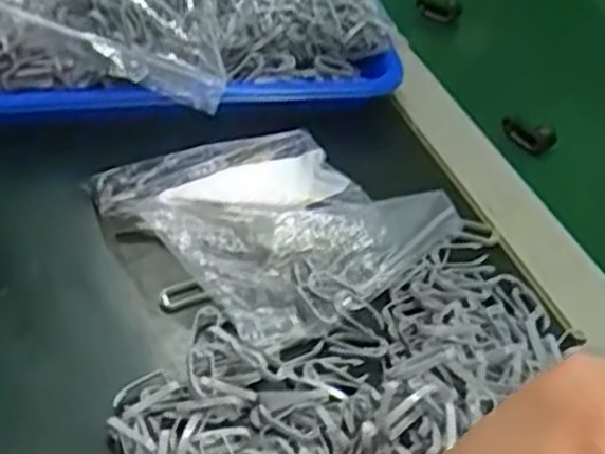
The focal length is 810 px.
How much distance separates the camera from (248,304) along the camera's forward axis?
0.410 metres

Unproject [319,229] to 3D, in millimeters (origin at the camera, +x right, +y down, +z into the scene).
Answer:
(9, 1, 420)

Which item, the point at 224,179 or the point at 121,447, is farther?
the point at 224,179

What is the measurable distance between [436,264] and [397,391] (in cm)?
11.8

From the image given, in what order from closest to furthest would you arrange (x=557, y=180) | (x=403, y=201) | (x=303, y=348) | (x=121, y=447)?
(x=121, y=447)
(x=303, y=348)
(x=403, y=201)
(x=557, y=180)

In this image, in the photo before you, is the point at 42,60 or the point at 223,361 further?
the point at 42,60

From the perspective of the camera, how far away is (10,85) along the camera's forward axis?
50.1cm

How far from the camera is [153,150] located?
47.5 cm

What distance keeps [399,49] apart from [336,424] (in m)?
0.282

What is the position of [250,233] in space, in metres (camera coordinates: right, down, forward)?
(-0.027, 0.003, 0.423)

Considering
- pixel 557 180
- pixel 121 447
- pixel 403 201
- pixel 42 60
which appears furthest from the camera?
pixel 557 180

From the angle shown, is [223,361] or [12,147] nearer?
[223,361]

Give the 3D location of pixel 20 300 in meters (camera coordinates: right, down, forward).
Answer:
(-0.147, 0.038, 0.417)

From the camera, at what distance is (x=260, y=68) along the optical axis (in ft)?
1.716

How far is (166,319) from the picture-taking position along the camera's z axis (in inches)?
16.46

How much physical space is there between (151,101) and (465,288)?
22.0cm

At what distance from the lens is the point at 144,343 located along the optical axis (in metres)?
0.412

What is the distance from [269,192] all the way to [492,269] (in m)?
0.132

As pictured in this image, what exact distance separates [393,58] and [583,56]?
30.3cm

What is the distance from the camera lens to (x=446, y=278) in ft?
1.421

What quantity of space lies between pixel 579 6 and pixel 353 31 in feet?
0.947

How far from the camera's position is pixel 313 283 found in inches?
15.98

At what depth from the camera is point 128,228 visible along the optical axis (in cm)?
45.9
